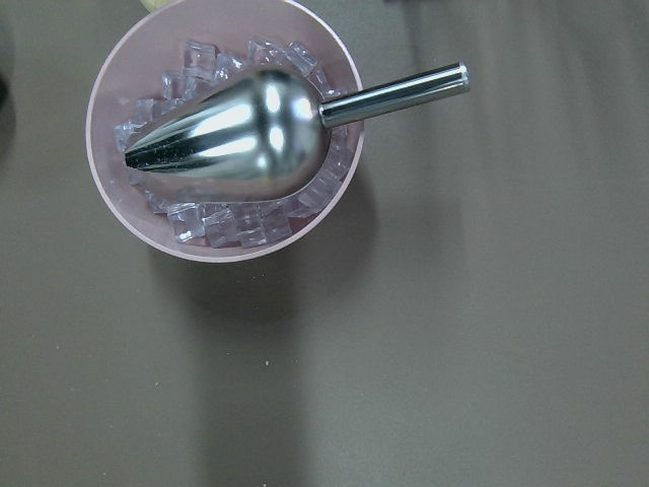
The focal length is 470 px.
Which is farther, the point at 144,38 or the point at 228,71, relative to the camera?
the point at 228,71

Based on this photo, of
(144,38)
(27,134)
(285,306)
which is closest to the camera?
(144,38)

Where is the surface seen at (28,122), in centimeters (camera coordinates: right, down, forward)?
(-28.1, -11.3, 44.3)

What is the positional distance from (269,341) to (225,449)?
9.6 centimetres

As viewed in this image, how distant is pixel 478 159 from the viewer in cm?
40.1

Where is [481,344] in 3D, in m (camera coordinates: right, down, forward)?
(0.127, 0.084, 0.383)

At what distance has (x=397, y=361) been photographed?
387mm

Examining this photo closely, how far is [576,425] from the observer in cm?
36.9

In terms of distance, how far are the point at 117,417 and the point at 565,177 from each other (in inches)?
17.00

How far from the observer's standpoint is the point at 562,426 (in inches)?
14.58

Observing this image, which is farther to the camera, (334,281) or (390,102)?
(334,281)

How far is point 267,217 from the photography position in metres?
0.360

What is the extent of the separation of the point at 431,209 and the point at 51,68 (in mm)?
382

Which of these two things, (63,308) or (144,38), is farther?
(63,308)

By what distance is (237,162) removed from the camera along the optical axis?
311 mm

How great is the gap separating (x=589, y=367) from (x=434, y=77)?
262 millimetres

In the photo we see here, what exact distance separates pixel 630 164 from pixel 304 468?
0.368 meters

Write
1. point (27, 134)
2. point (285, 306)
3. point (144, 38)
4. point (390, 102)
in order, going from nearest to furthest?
point (390, 102)
point (144, 38)
point (285, 306)
point (27, 134)

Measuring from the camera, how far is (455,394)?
1.248ft

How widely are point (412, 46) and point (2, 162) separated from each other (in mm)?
395

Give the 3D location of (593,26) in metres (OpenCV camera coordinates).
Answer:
(0.233, -0.187, 0.406)

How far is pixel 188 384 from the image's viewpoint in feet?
1.314

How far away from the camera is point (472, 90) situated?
0.408m
